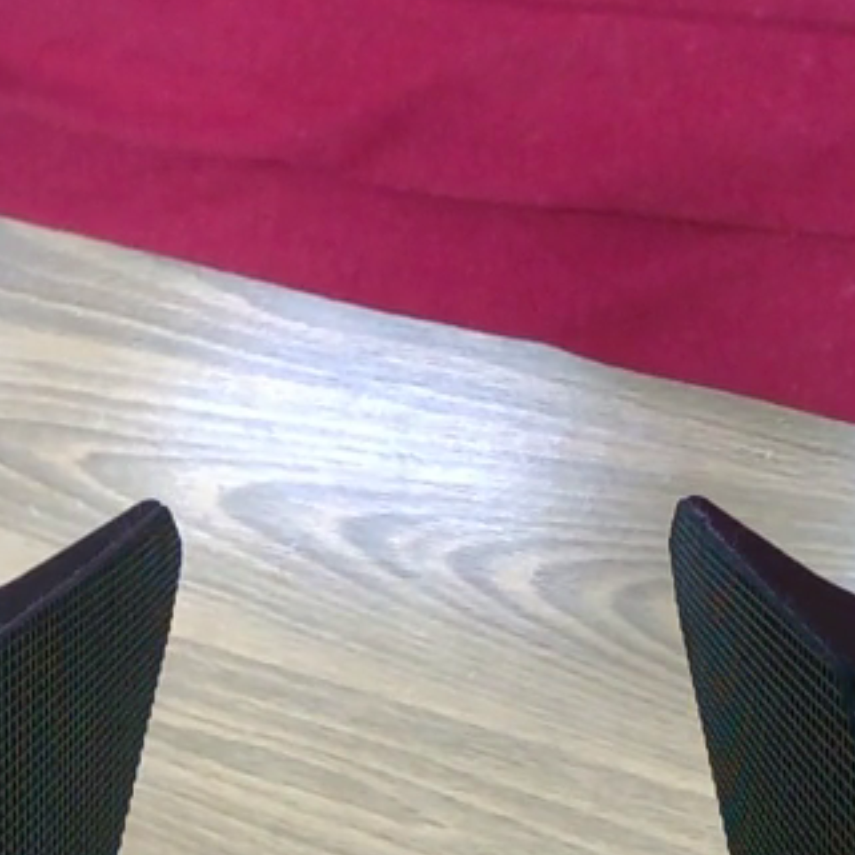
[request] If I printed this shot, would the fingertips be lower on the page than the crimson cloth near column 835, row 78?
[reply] Yes.
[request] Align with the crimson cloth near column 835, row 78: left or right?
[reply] Right, I think.
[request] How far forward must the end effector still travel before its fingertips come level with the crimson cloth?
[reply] About 9.9cm, forward only.
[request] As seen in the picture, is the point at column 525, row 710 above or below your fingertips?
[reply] The point at column 525, row 710 appears below the fingertips in the picture.
